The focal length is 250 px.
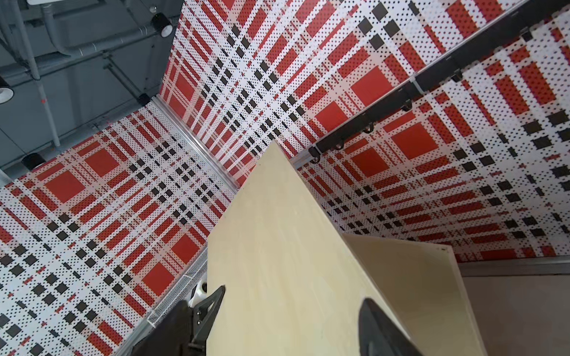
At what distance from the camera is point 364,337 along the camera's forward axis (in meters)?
0.10

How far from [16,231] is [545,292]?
3.874 feet

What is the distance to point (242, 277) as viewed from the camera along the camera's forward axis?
39.8 cm

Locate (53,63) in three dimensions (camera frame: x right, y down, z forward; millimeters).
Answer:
(-1899, -873, 1867)

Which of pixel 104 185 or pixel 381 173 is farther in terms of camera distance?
pixel 104 185

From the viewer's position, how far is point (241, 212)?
1.662 feet

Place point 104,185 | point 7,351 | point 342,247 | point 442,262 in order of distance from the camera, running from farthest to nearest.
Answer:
point 104,185 > point 7,351 > point 442,262 > point 342,247

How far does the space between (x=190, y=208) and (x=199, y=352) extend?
0.52 m

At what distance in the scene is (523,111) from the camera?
0.43 m

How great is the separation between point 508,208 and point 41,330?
1108 mm

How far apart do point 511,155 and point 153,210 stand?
914 mm

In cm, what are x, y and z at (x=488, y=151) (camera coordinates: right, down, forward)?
(38.8, -4.7, 49.9)

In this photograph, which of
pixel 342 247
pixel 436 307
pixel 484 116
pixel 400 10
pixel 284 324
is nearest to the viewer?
pixel 342 247

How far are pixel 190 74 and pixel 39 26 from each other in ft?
6.39

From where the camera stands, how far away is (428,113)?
0.50 m

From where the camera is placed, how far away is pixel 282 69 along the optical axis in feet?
1.90

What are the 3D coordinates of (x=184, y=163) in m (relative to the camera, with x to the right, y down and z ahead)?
(-0.377, -0.052, 0.889)

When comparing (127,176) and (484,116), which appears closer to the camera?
(484,116)

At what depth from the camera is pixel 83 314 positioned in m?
0.61

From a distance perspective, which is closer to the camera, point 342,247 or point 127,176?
point 342,247

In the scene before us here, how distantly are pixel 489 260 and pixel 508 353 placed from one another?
0.21m

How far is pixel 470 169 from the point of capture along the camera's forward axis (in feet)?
1.76

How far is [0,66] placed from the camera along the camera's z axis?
1.66 meters
